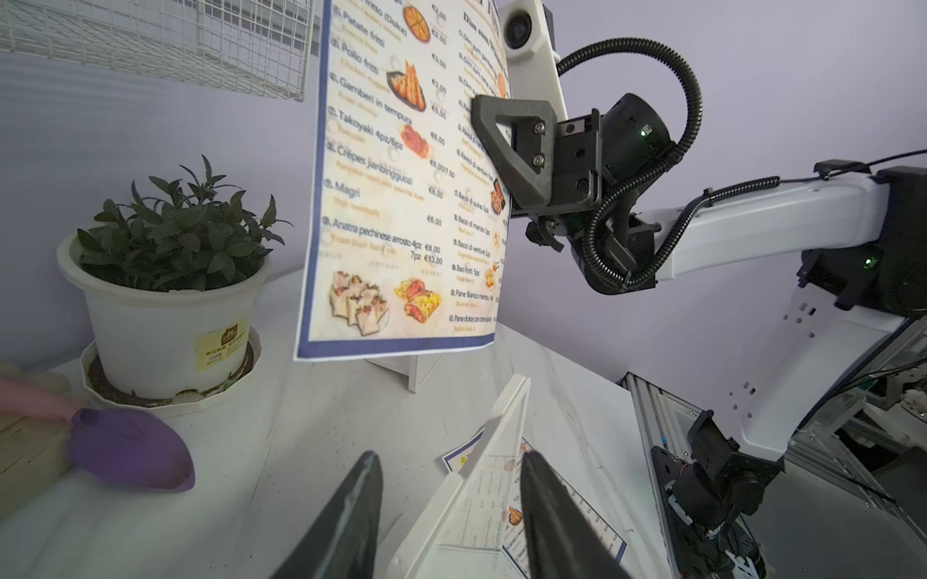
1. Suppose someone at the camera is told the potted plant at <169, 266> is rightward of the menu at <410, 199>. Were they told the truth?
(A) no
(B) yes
(A)
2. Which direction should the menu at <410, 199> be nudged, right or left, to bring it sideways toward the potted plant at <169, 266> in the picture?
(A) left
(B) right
(A)
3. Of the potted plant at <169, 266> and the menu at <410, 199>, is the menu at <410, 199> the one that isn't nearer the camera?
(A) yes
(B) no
(B)
